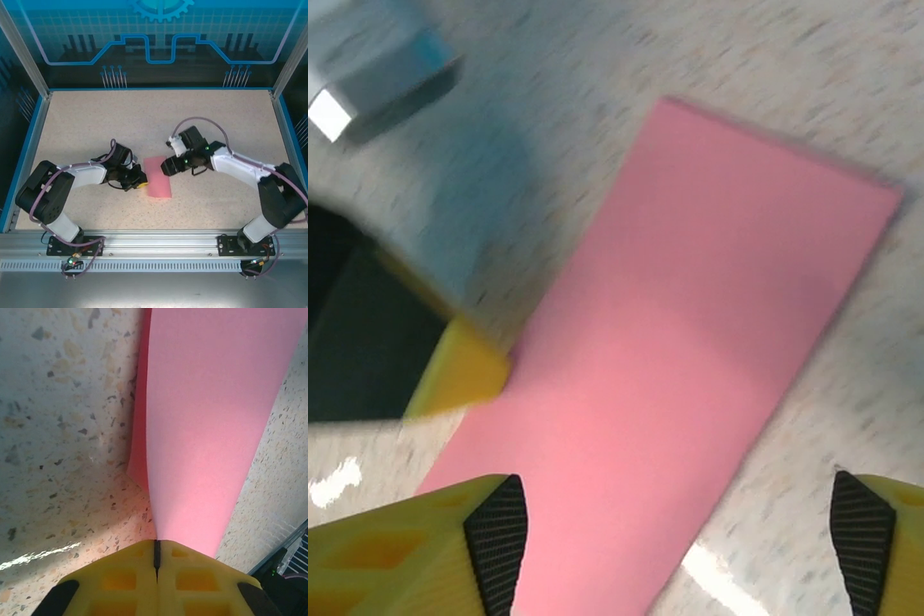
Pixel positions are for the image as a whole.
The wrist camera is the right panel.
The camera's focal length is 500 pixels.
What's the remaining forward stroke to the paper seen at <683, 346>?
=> 91 millimeters
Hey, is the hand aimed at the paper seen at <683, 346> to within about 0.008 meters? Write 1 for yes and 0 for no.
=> 0
